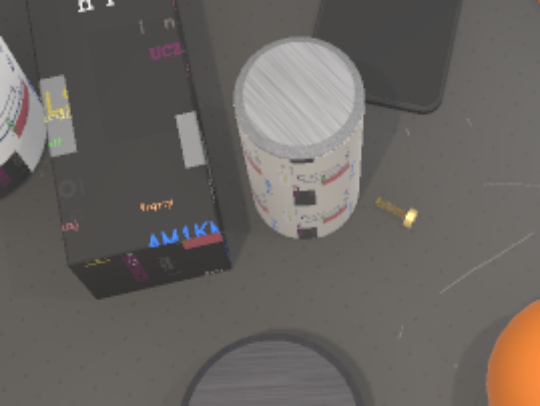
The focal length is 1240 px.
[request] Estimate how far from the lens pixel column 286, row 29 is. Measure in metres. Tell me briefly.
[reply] Pixel column 286, row 29 sits 0.65 metres from the camera.
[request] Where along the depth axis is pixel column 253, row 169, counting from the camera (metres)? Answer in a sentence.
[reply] Pixel column 253, row 169 appears at a camera distance of 0.54 metres.
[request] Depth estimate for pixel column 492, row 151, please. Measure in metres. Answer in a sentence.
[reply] The distance between the lens and pixel column 492, row 151 is 0.62 metres.
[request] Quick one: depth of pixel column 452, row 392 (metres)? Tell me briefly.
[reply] The camera depth at pixel column 452, row 392 is 0.59 metres.
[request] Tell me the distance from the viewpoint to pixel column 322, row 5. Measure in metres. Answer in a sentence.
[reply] The camera's distance to pixel column 322, row 5 comes out to 0.64 metres.
